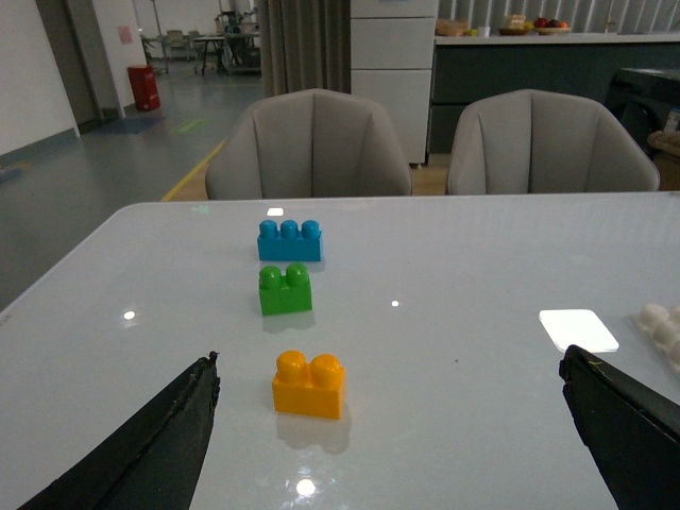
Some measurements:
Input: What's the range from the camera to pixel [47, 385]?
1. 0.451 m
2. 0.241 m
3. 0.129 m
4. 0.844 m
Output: 1.
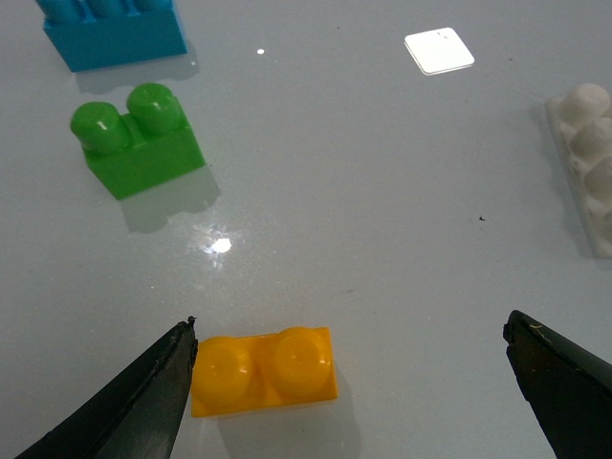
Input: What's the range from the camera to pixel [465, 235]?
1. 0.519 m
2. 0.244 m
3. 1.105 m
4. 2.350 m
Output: 2.
